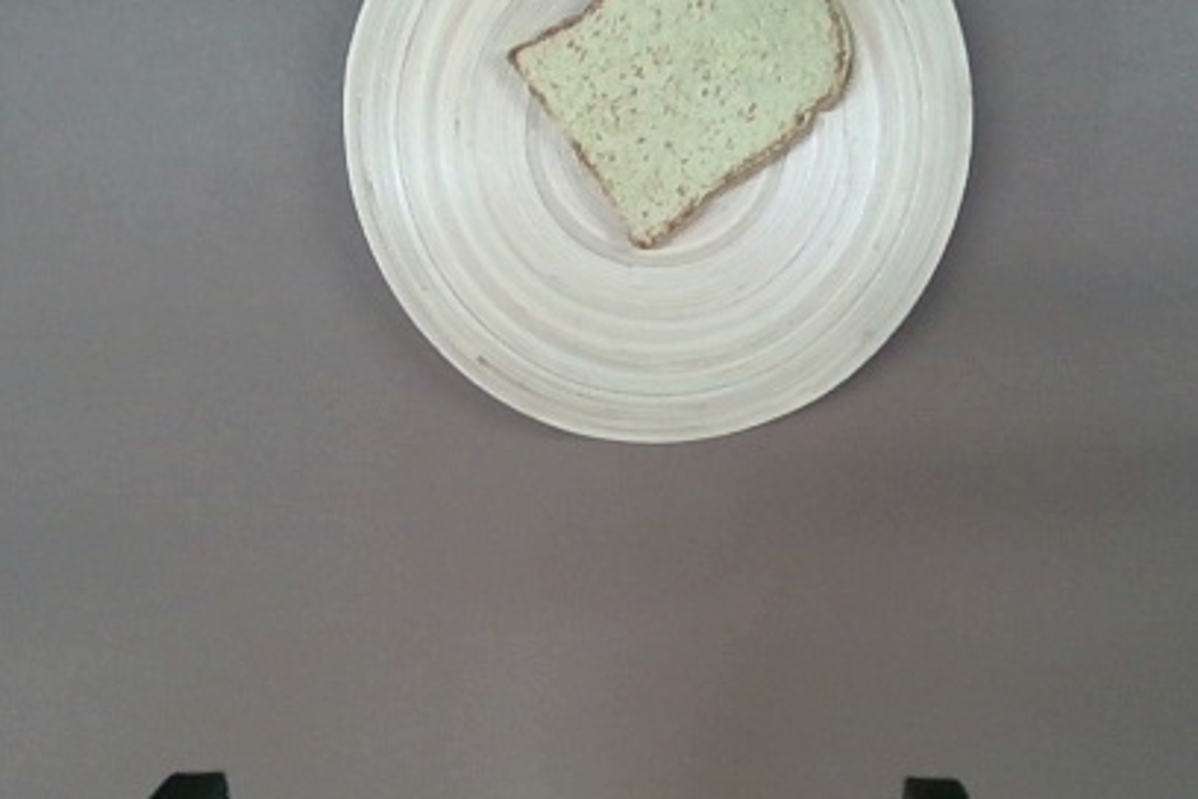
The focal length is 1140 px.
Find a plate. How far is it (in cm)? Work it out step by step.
Pixel: (729, 327)
Endpoints: (345, 118), (970, 118)
Size in the image = 970 - 345 = 625 px
True size: about 30.0 cm
Depth = focal length * true size / size in the image = 1140 * 30.0 / 625 = 54.7 cm
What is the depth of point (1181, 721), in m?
0.644
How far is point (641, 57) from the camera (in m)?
0.546
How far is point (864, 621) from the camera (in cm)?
63.8
